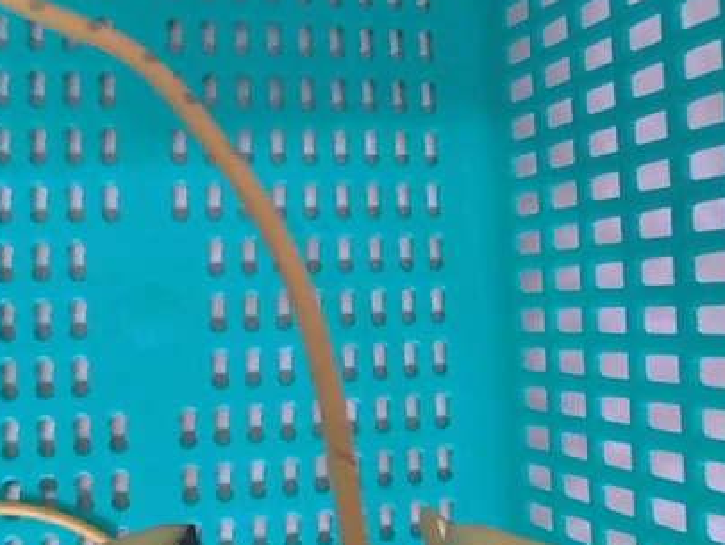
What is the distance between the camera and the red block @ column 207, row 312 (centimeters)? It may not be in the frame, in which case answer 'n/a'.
n/a

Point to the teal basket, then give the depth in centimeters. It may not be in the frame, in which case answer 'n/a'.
column 638, row 215, 16.3 centimetres

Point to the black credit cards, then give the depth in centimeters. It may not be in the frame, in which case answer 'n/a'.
n/a

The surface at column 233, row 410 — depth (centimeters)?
18.7 centimetres.

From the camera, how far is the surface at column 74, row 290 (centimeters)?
17.8 centimetres.

